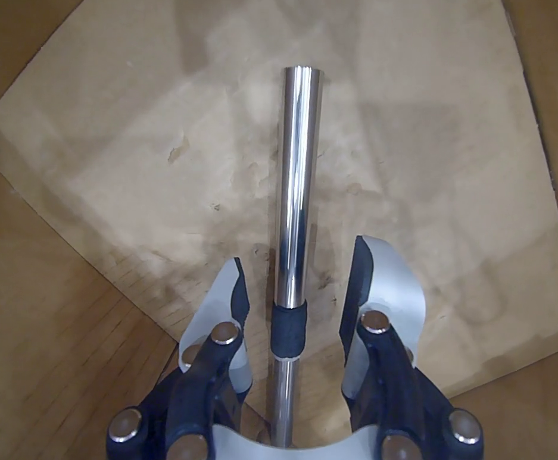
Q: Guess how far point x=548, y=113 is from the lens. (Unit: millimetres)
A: Approximately 109 millimetres.
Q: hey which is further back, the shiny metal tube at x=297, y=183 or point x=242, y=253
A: Point x=242, y=253.
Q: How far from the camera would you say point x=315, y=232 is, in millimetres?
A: Approximately 149 millimetres.
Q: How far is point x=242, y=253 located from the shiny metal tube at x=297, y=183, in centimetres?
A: Approximately 5.1 centimetres.
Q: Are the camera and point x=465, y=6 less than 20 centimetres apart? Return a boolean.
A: True
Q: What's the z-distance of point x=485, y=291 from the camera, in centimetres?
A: Approximately 15.4 centimetres.
